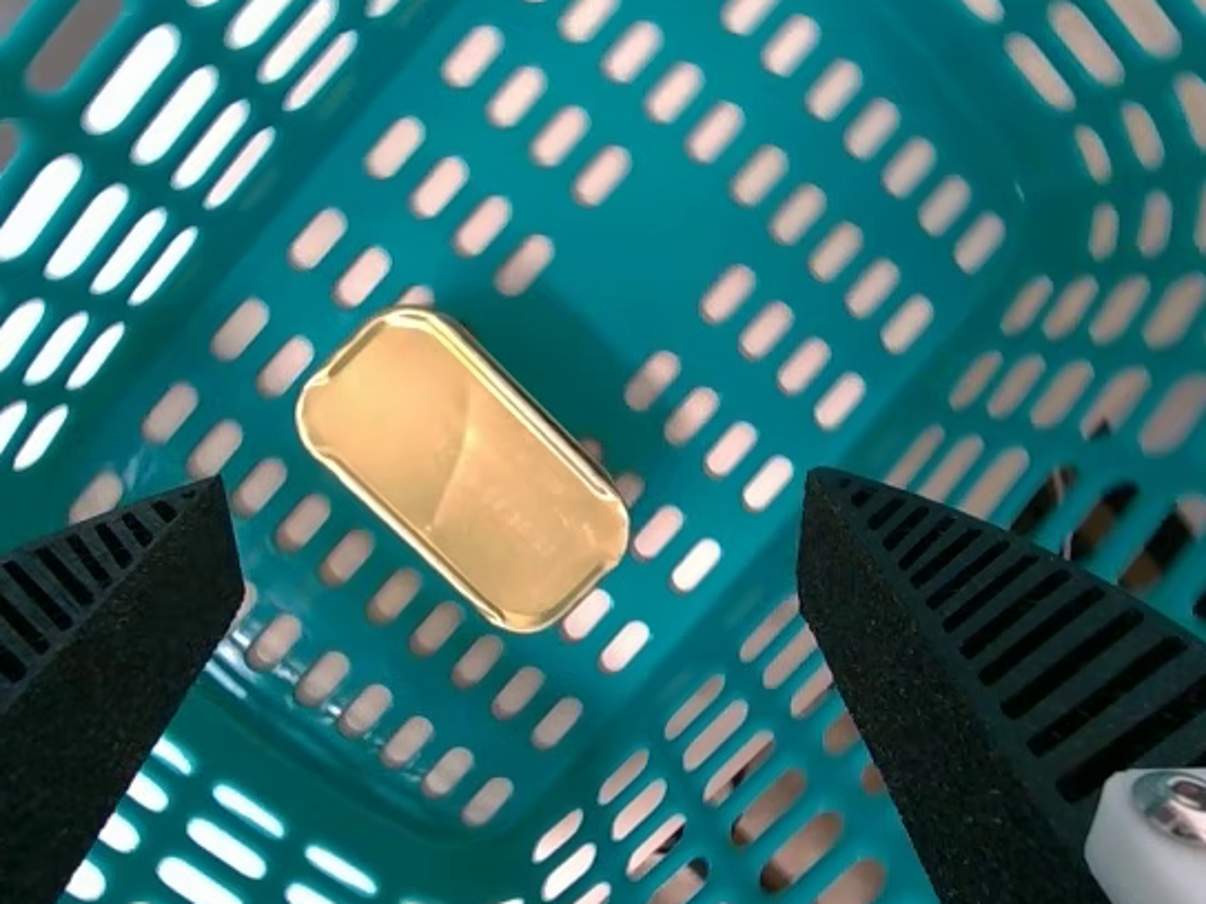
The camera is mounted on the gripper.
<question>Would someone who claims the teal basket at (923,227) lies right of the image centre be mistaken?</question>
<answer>no</answer>
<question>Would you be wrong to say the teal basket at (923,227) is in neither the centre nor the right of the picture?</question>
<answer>yes</answer>
